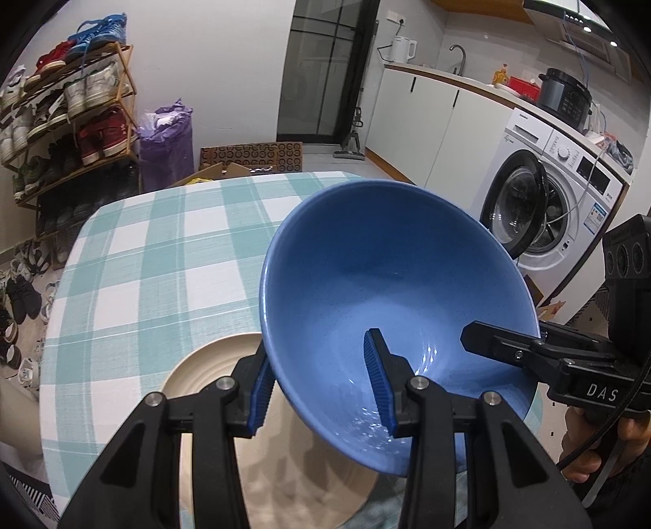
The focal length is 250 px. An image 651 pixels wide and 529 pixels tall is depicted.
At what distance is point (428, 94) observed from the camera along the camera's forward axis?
3.928 ft

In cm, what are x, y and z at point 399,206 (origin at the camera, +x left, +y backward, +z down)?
(-5.3, -16.4, -4.4)

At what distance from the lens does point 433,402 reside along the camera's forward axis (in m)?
0.068

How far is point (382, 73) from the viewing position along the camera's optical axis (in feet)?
4.860

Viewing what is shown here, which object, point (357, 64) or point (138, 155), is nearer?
point (138, 155)

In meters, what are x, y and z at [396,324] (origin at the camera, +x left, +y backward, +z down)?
(-0.055, -0.177, 0.041)

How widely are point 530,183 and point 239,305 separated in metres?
1.079

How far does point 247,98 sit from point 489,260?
113.0 cm

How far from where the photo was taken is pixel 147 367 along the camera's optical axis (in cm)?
20.9

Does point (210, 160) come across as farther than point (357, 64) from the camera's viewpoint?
No

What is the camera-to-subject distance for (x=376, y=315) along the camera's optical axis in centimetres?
17.7

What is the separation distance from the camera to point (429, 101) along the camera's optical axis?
1.213 metres

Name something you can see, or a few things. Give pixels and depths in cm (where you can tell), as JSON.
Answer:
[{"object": "cream plate", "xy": [212, 366], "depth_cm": 20.6}, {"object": "washing machine", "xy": [549, 204]}, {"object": "shoe rack", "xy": [69, 114]}]

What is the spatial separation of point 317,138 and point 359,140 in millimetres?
364

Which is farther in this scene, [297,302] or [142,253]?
[142,253]

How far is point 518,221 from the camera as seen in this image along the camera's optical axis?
83.7 centimetres

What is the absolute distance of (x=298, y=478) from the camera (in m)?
0.162

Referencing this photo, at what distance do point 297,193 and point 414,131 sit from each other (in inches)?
54.41
